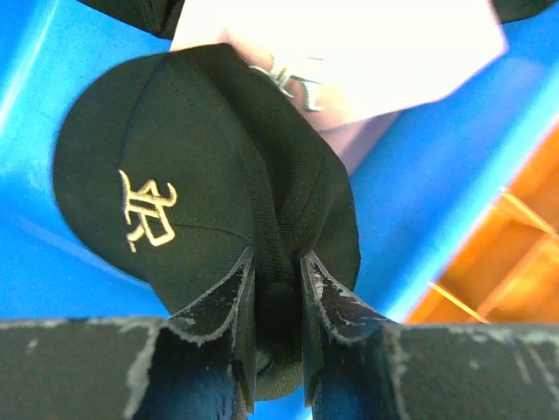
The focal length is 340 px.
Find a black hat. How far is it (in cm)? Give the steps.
Location: (189, 165)
Endpoints: (151, 284), (300, 116)
Size in pixels = sqrt((300 - 151)^2 + (284 - 116)^2) = 225 px
True size: about 11.0 cm
Depth = focal length * true size / size in pixels = 340 * 11.0 / 225 = 16.6 cm
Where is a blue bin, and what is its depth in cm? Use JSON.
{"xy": [443, 161], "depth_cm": 17.7}
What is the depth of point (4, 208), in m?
0.257
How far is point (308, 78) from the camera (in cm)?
17.5
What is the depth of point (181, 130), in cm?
15.4
